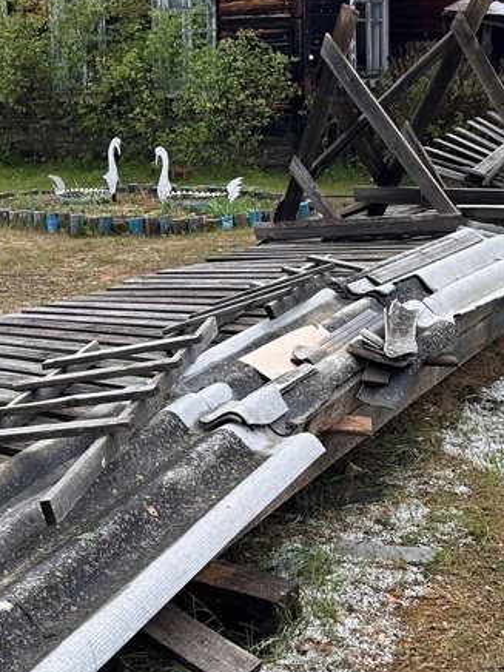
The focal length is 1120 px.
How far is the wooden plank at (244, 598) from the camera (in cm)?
347.7
